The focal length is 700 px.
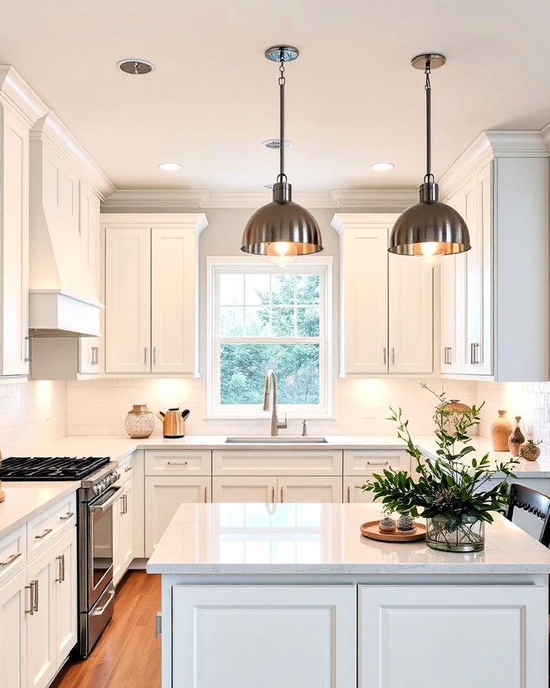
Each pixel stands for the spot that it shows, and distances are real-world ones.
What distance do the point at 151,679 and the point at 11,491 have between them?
3.62 ft

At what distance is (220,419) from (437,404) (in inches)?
67.2

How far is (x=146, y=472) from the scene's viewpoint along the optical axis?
4.87 meters

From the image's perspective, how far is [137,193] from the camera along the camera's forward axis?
206 inches

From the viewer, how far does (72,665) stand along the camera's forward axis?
344 centimetres

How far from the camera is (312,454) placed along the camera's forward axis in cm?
487

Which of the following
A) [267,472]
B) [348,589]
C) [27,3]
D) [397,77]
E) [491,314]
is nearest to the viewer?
[348,589]

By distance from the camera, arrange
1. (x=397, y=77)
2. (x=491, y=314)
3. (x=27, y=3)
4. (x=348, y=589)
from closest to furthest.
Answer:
(x=348, y=589)
(x=27, y=3)
(x=397, y=77)
(x=491, y=314)

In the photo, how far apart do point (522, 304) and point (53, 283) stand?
2.61 meters

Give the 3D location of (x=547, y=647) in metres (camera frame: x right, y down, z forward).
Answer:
(0.83, 0.92, 2.12)

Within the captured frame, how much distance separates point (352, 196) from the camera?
17.3 feet

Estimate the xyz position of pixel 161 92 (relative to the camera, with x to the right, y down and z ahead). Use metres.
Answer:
(-0.55, -1.21, 3.35)

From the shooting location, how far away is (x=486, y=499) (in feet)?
7.14

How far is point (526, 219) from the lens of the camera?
4.03 m

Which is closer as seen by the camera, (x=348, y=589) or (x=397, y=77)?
(x=348, y=589)

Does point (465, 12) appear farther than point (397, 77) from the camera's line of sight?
No

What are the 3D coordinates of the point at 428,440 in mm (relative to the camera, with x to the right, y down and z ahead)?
(1124, 707, 5086)

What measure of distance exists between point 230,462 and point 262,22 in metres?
3.03

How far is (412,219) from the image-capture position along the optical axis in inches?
97.3

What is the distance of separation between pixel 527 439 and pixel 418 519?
1952 mm

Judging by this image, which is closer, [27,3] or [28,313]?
[27,3]

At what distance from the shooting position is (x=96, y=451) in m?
4.42

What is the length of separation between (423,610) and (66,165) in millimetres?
3253
